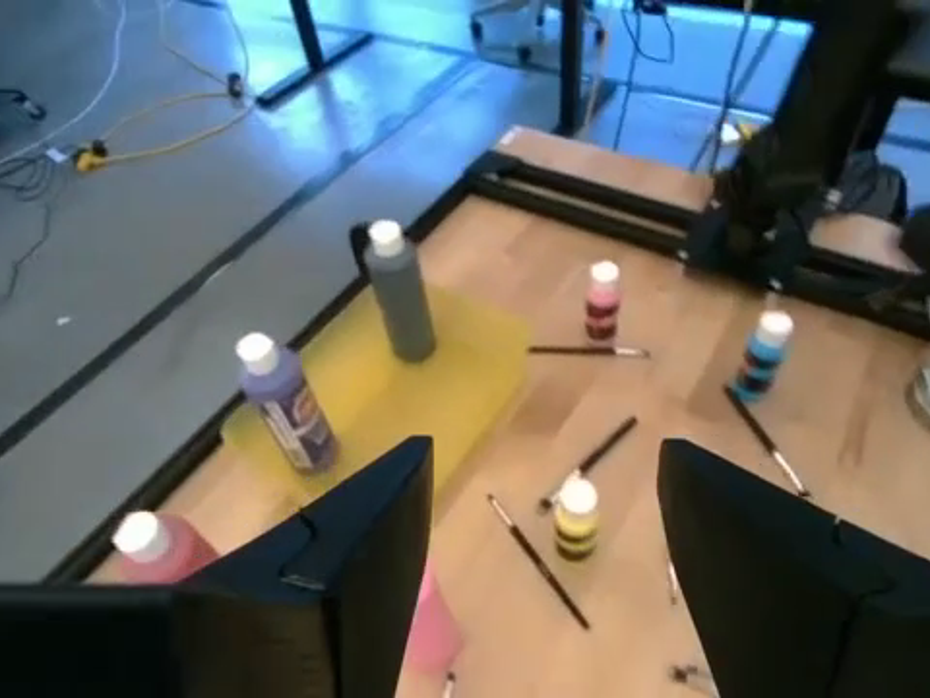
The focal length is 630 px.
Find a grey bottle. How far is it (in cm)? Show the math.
Position in the image: (392, 262)
Opposite edges: (377, 296), (424, 285)
Span in pixels = sqrt((424 - 377)**2 + (296 - 285)**2) = 48 px
Actual span ~ 4.7 cm
Distance = focal length * actual span / span in pixels = 630 * 4.7 / 48 = 61.7 cm
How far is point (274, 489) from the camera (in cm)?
59.5
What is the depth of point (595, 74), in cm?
268.1
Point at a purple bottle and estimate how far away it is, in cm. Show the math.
Position in the image: (272, 379)
Opposite edges: (262, 413), (311, 390)
Span in pixels = sqrt((311 - 262)**2 + (413 - 390)**2) = 54 px
Actual span ~ 4.3 cm
Distance = focal length * actual span / span in pixels = 630 * 4.3 / 54 = 50.2 cm
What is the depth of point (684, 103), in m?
2.606
